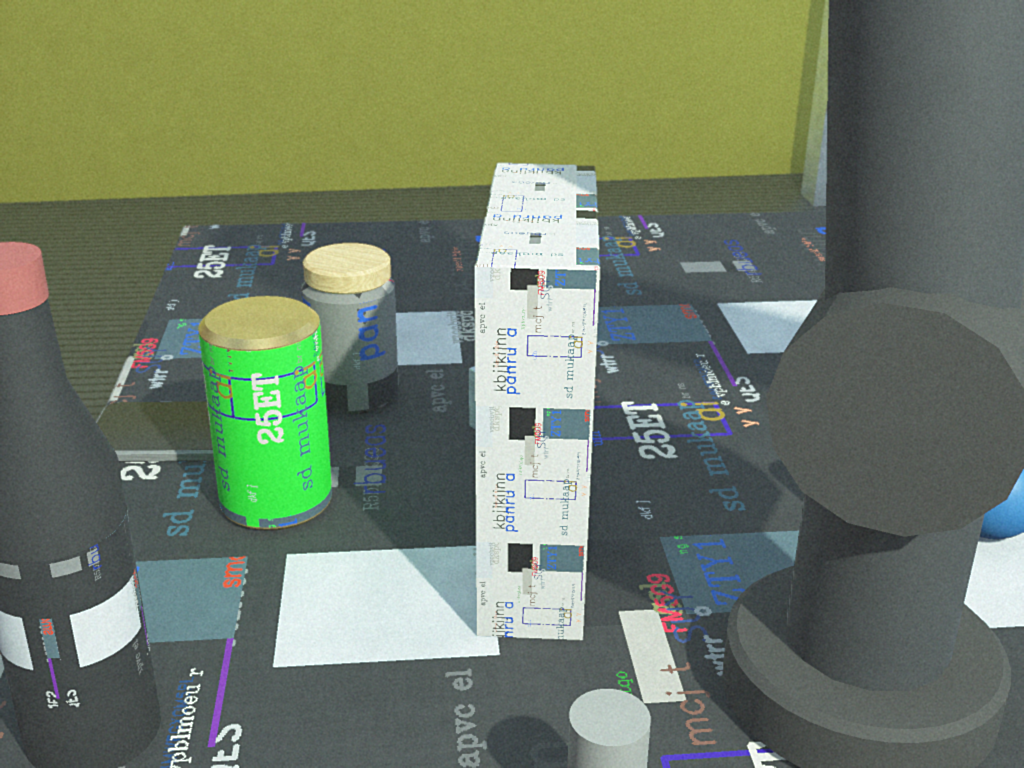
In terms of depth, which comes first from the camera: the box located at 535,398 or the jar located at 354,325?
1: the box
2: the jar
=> 1
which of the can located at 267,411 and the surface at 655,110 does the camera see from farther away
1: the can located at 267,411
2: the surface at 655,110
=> 2
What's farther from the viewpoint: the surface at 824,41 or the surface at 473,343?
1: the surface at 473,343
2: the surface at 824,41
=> 2
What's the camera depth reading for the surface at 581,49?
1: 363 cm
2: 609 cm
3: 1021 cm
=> 1
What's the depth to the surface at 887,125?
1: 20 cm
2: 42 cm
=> 2
